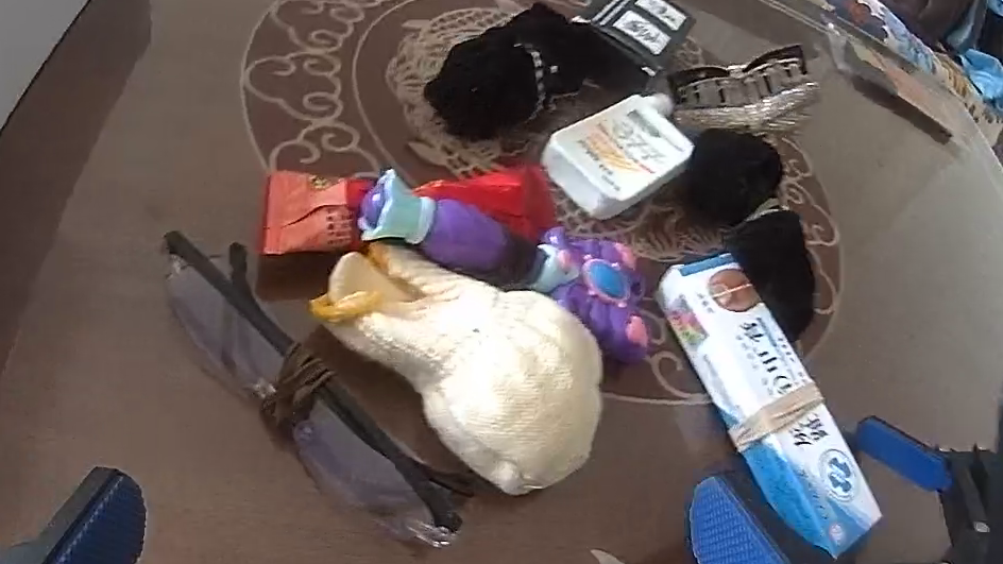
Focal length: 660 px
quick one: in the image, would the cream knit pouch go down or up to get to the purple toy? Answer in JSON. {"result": "up"}
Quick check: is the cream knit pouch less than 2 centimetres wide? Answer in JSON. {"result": false}
